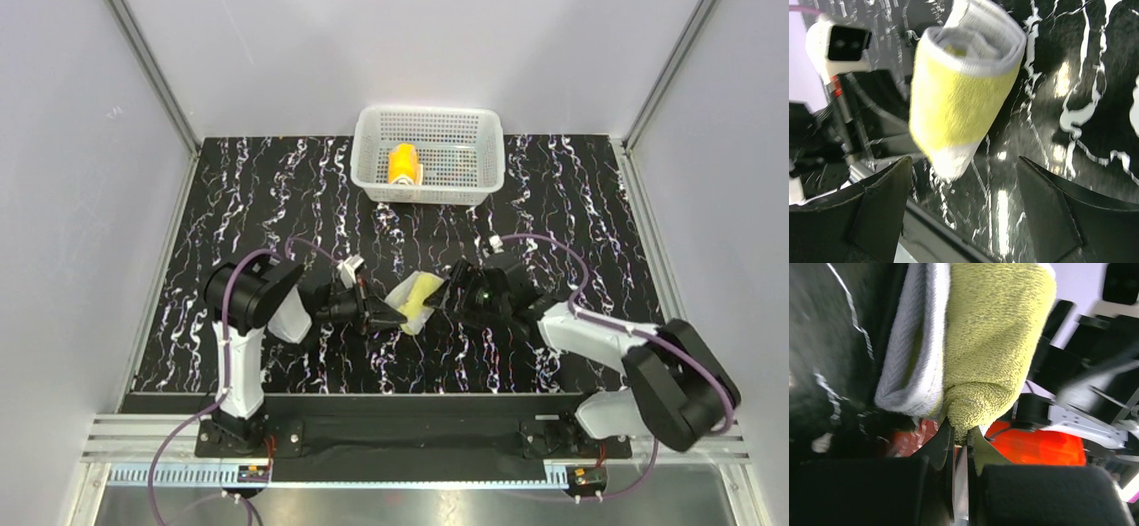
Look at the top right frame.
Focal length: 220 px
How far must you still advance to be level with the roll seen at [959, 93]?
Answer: Approximately 0.9 in.
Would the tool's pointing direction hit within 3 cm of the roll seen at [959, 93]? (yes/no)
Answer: No
